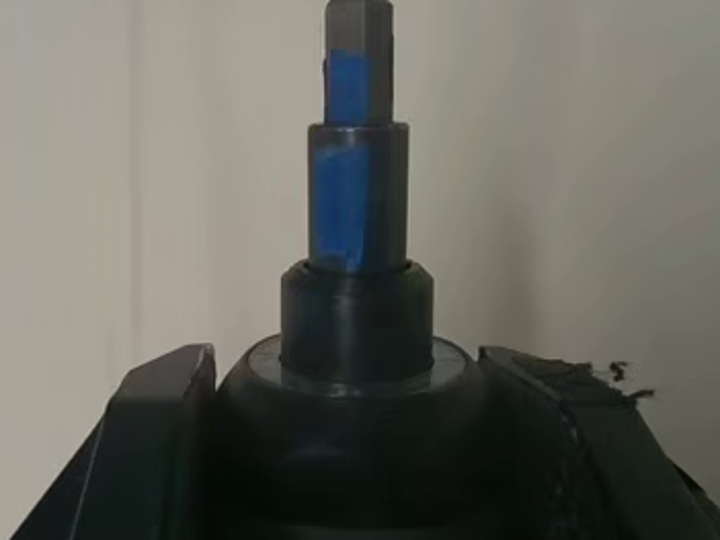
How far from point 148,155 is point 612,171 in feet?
0.419

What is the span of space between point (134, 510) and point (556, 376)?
45 mm

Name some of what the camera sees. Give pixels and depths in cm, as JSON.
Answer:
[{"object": "screwdriver", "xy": [353, 483], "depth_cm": 7.3}]

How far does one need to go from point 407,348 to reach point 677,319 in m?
0.054

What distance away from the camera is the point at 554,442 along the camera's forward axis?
0.075 meters

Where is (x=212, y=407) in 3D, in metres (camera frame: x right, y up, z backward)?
(-0.015, -0.014, -0.084)

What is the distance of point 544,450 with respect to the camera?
0.253 feet

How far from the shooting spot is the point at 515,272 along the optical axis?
0.140m

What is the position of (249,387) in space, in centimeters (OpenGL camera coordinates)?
(-1.1, -1.2, -8.1)

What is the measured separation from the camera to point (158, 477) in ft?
0.215

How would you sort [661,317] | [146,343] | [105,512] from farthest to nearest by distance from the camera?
[146,343] > [661,317] > [105,512]

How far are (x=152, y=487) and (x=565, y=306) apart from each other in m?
0.083

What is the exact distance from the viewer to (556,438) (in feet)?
0.245

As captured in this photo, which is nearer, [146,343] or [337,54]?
[337,54]

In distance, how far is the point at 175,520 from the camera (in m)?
0.063

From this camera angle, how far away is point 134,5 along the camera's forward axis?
23.4 centimetres

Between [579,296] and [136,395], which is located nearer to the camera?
[136,395]

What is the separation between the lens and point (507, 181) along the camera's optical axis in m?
0.145
